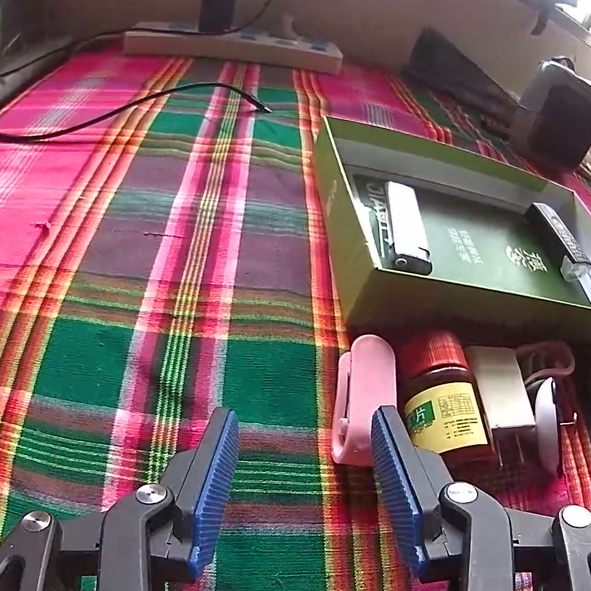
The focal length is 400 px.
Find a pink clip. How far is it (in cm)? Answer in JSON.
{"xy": [361, 400], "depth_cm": 13.3}
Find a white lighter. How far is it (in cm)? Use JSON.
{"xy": [409, 226], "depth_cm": 21.9}
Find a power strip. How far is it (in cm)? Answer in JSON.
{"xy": [232, 46], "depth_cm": 36.6}
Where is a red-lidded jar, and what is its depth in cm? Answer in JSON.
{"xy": [445, 400], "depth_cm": 13.3}
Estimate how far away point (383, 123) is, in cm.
33.7
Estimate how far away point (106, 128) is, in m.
0.239
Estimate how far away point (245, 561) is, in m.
0.112
